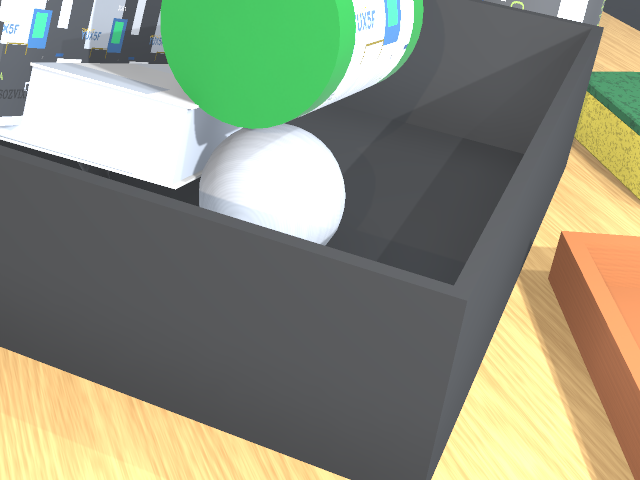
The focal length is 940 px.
[request] In this photo, does point <243, 340> lie less than 20 centimeters from the point the shot was taken from?
[a] Yes
[b] No
[reply] [b] No
[request] Need the closer of point <573, 331> and point <98, 252> to the camera.
[a] point <98, 252>
[b] point <573, 331>
[reply] [a] point <98, 252>
[request] what is distance of the ball at <276, 182> to the camera
[a] 21 centimeters
[b] 34 centimeters
[reply] [b] 34 centimeters
[request] Figure out whether point <44, 202> or point <108, 67> is nearer the camera.
[a] point <44, 202>
[b] point <108, 67>
[reply] [a] point <44, 202>
[request] is point <324, 169> more distant from the lens than point <135, 288>
[a] No
[b] Yes
[reply] [b] Yes
[request] In the actual world, point <135, 288> is how far from the ball at <276, 182>?
[a] 8 centimeters
[b] 13 centimeters
[reply] [a] 8 centimeters
